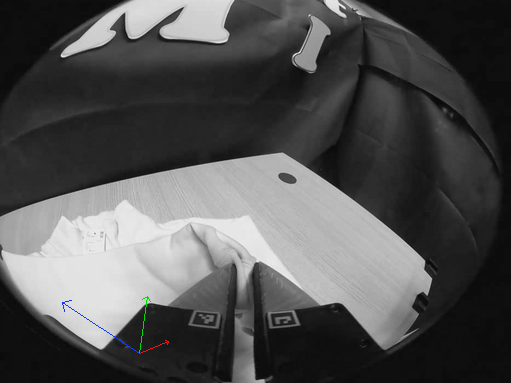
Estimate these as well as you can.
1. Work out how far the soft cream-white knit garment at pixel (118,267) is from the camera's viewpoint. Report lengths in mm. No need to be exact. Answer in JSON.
{"value_mm": 152}
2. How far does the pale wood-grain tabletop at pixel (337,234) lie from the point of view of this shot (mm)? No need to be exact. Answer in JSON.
{"value_mm": 321}
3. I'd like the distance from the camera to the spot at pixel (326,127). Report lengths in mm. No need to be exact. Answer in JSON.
{"value_mm": 671}
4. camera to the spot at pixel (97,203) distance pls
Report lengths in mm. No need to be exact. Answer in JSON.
{"value_mm": 232}
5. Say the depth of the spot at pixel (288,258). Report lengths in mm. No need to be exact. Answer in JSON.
{"value_mm": 250}
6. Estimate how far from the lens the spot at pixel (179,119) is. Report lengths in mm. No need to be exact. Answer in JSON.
{"value_mm": 323}
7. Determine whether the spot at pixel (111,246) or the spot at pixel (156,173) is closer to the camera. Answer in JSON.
{"value": "spot at pixel (111,246)"}
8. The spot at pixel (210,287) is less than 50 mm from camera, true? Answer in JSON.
{"value": false}
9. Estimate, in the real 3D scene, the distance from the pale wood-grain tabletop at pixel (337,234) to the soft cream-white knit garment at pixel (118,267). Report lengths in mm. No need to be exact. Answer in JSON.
{"value_mm": 382}
